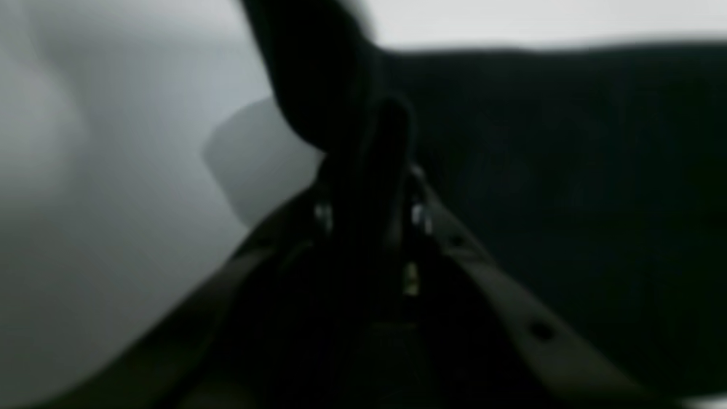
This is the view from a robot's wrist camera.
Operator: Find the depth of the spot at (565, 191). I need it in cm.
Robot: 17.3
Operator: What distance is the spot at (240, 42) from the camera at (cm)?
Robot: 18.9
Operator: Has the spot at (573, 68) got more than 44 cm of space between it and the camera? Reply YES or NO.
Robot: NO
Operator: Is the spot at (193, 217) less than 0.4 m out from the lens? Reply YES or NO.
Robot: YES
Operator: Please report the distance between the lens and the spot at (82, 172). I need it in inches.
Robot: 7.3
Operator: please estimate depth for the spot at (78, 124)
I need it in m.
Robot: 0.184
